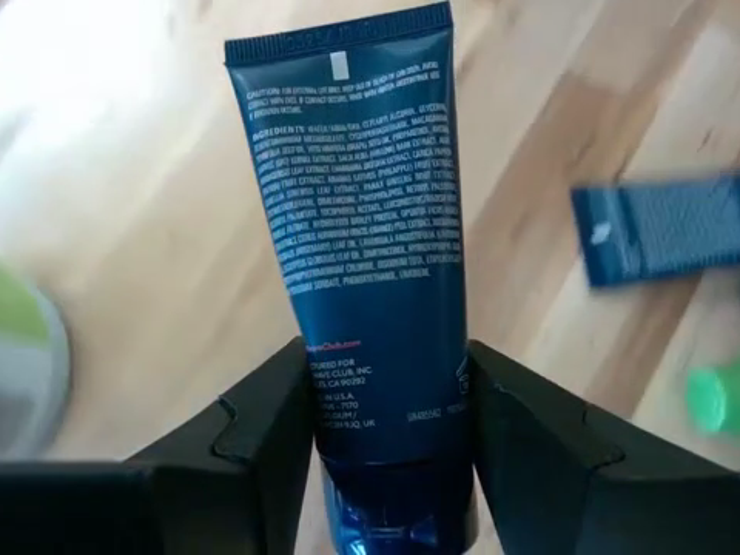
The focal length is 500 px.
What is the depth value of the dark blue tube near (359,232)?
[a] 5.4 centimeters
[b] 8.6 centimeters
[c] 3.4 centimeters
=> b
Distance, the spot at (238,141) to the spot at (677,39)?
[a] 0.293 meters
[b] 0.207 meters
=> b
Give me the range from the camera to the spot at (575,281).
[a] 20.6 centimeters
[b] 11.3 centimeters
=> a
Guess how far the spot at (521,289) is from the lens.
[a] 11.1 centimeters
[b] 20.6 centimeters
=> b
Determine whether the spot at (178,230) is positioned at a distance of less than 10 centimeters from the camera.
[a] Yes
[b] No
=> b
